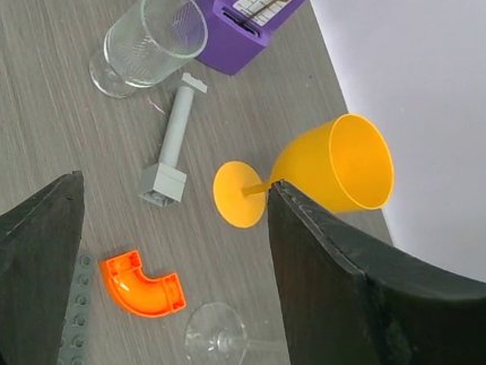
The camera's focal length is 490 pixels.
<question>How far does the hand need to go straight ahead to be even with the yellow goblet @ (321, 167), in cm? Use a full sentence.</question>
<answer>To be level with the yellow goblet @ (321, 167), the gripper must still advance 14.9 centimetres.</answer>
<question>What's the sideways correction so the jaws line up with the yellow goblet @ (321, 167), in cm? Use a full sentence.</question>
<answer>The off-center distance of the yellow goblet @ (321, 167) from the gripper centerline is 11.7 centimetres to the right.</answer>
